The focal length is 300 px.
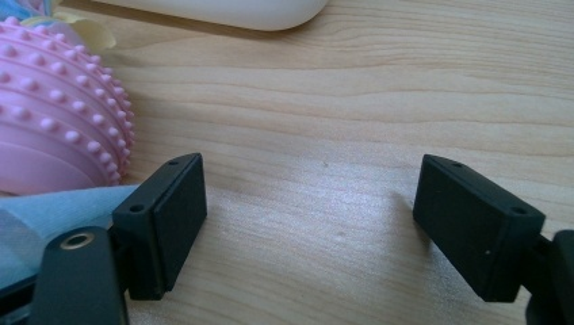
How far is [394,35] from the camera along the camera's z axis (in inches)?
5.70

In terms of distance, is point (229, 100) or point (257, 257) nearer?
point (257, 257)

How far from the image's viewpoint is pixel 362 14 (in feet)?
0.50

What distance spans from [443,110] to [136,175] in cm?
12.5

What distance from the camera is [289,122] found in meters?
0.12

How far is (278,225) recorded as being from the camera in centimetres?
10.0

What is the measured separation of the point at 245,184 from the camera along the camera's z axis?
0.352 ft

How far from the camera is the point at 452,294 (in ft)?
0.29

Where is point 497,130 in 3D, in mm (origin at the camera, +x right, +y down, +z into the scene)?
(85, -13, 118)

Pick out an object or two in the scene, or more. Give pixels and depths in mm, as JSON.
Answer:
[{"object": "ball", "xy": [54, 114], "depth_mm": 70}]

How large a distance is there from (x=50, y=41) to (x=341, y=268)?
103 millimetres

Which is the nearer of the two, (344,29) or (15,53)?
(15,53)

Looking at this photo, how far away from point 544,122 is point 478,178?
7.6 cm

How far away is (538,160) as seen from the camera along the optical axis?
11.2 cm

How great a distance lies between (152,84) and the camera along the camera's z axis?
0.13 metres

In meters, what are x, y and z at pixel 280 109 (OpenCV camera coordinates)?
(-0.002, -0.022, 0.123)

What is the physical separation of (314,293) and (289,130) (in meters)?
0.06

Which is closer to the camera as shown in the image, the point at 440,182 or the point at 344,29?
the point at 440,182
